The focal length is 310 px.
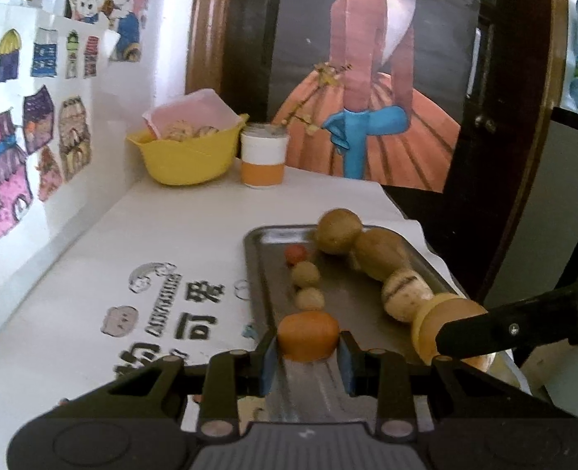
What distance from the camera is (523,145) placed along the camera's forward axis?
67.6cm

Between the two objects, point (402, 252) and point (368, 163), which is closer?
point (402, 252)

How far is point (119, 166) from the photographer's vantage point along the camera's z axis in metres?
0.460

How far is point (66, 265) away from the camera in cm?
29.0

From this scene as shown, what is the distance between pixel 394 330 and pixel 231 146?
0.401 m

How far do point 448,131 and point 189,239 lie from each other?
2.806 feet

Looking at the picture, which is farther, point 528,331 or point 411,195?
point 411,195

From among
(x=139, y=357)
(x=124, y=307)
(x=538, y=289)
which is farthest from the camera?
(x=538, y=289)

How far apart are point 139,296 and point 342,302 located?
196 mm

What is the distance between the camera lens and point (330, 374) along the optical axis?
0.209 metres

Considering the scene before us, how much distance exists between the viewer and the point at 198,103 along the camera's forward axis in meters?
0.515

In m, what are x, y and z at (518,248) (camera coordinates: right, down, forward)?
(0.663, 0.021, 0.711)

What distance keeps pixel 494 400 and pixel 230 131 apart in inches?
19.46

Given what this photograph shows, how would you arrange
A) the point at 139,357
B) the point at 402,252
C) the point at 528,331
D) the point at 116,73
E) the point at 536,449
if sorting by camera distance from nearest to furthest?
the point at 536,449 → the point at 528,331 → the point at 139,357 → the point at 402,252 → the point at 116,73

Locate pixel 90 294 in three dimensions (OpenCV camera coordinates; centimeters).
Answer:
(-20.1, 5.4, 25.8)

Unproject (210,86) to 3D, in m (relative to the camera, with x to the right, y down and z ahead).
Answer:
(-0.166, -0.313, 0.576)

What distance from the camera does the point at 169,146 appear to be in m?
0.439

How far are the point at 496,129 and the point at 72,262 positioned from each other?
43.26 inches

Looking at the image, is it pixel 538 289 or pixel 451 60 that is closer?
pixel 538 289

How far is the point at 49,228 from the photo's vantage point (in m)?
0.268

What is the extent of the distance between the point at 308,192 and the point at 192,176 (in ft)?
0.665

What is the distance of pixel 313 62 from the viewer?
2.465 ft

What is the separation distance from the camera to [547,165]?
0.593 metres
